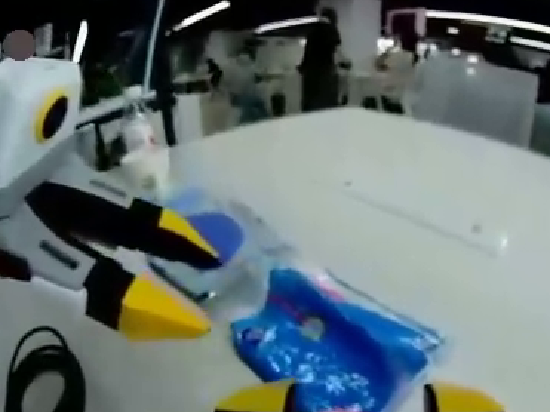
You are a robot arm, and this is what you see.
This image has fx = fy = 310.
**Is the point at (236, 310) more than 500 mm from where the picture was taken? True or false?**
False

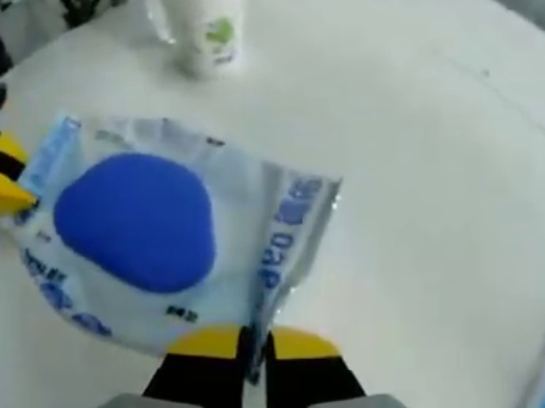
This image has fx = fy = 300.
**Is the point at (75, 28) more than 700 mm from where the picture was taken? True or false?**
False

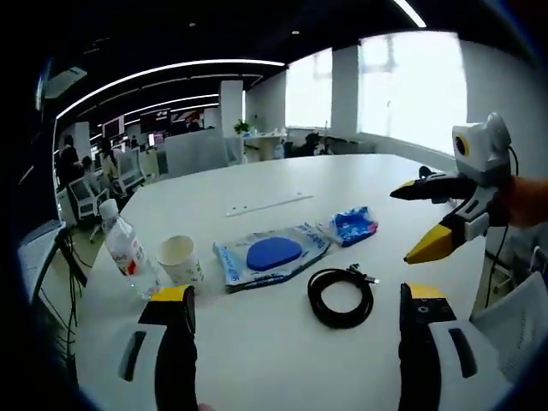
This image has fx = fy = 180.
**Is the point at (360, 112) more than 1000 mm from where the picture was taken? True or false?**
True

